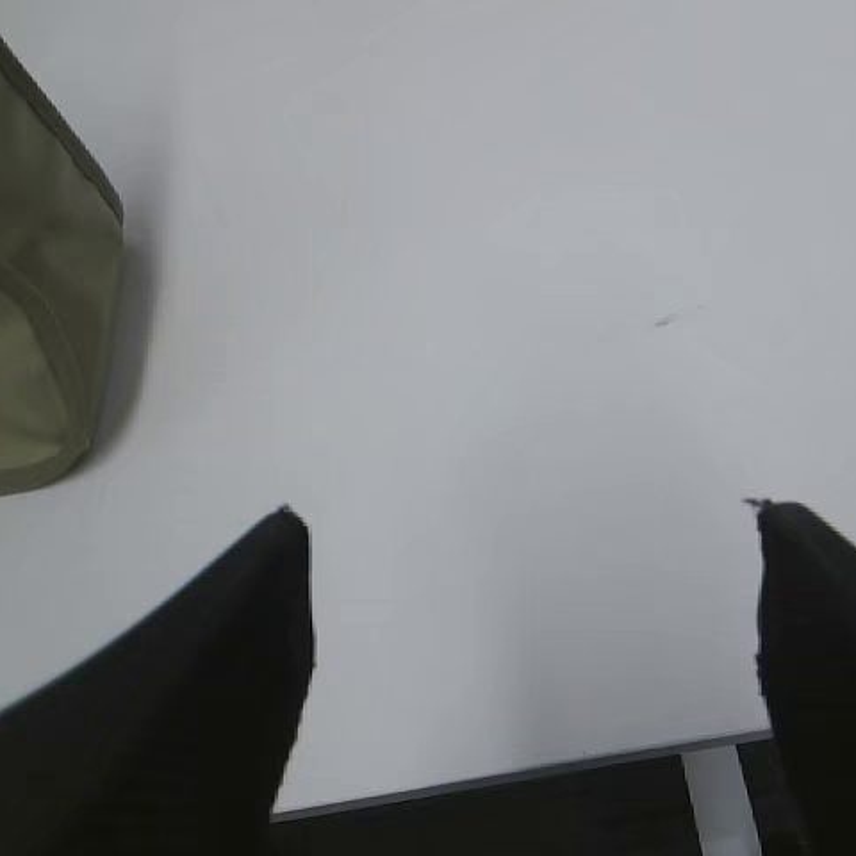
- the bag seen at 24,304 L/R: left
